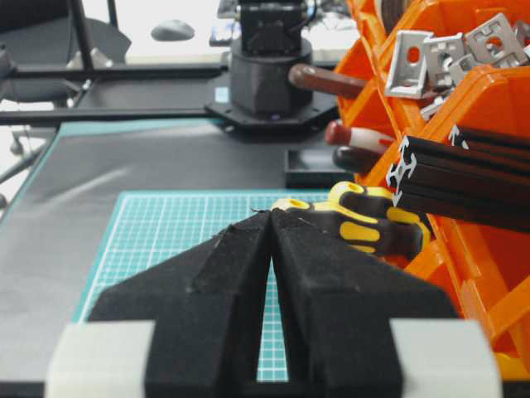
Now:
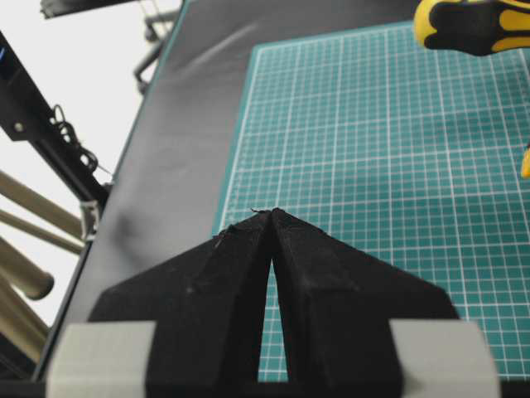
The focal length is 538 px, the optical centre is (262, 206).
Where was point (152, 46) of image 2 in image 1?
[15, 158]
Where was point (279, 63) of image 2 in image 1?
[144, 212]
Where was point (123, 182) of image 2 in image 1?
out of view
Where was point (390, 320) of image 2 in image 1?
on the gripper
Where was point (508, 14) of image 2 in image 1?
[348, 225]
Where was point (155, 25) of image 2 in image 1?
[22, 138]
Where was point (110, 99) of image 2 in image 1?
out of view
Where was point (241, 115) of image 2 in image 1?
[98, 261]
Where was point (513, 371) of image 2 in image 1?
out of view
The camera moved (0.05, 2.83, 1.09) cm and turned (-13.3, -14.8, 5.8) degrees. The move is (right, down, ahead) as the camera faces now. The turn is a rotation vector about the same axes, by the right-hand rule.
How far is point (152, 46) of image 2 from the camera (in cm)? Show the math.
In image 1: (15, 158)
Lens distortion: small
With the camera's turn undone = (15, 158) rotated by (13.3, 14.8, -5.8) degrees = (153, 54)
Shift in y = 54 - 46 = 8 px, too small to triangulate
Depth by eye ≈ 197.5 cm
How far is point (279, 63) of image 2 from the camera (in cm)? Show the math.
In image 1: (144, 212)
Lens distortion: small
With the camera's turn undone = (144, 212) rotated by (13.3, 14.8, -5.8) degrees = (279, 91)
Shift in y = 91 - 63 = 28 px
Pixels from centre = 91 - 206 = -115 px
Depth = (focal length × move down - pixels from centre × move ahead) / shift = (538 × 2.83 - (-115) × 1.09) / 28 = (1522.54 - (-125.35)) / 28 = 1647.89 / 28 = 58.9 cm
